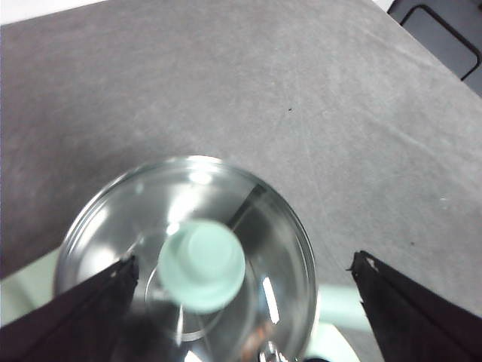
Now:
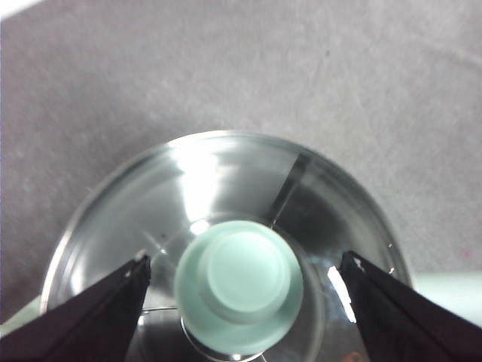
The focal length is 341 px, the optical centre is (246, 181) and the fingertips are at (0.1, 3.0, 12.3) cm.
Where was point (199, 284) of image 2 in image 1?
[180, 254]
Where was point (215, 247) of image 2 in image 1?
[194, 233]
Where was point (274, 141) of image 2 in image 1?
[241, 171]
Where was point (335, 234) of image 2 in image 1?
[272, 246]
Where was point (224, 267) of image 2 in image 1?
[199, 243]
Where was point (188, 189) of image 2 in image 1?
[171, 197]
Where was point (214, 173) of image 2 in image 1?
[193, 187]
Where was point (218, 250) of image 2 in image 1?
[197, 233]
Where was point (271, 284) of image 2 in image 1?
[226, 257]
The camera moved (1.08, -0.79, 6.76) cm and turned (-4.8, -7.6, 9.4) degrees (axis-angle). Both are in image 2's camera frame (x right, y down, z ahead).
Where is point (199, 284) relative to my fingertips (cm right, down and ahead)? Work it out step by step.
Same point in image 1: (180, 254)
Lens distortion: small
With the camera's turn undone = (180, 254) rotated by (4.8, 7.6, -9.4) degrees = (237, 230)
Shift in y = 230 - 284 = -54 px
Pixels from centre = 230 - 181 = 49 px
Depth = (focal length × move down - pixels from centre × move ahead) / shift = (341 × (-0.79) - 49 × 6.76) / (-54) = (-269.39 - 331.24) / (-54) = -600.63 / (-54) = 11.1 cm
Right of the camera = (x - centre x) × depth / focal length = (199 - 246) × 11.1 / 341 = -1.5 cm
Down from the camera = (y - centre y) × depth / focal length = (284 - 181) × 11.1 / 341 = 3.4 cm
Offset = (right, down, depth) - fingertips = (-1.5, 3.4, 11.1) - (0.1, 3.0, 12.3) = (-1.6, 0.4, -1.2) cm
Between the fingers? yes
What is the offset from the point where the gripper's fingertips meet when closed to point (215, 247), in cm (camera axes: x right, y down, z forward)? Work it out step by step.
Same point in image 1: (194, 233)
Lens distortion: small
With the camera's turn undone = (194, 233) rotated by (4.8, 7.6, -9.4) degrees = (246, 208)
Shift in y = 208 - 247 = -39 px
Pixels from centre = 208 - 181 = 27 px
Depth = (focal length × move down - pixels from centre × move ahead) / shift = (341 × (-0.79) - 27 × 6.76) / (-39) = (-269.39 - 182.52) / (-39) = -451.91 / (-39) = 11.6 cm
Right of the camera = (x - centre x) × depth / focal length = (215 - 246) × 11.6 / 341 = -1.1 cm
Down from the camera = (y - centre y) × depth / focal length = (247 - 181) × 11.6 / 341 = 2.2 cm
Offset = (right, down, depth) - fingertips = (-1.1, 2.2, 11.6) - (0.1, 3.0, 12.3) = (-1.2, -0.8, -0.7) cm
Between the fingers? yes
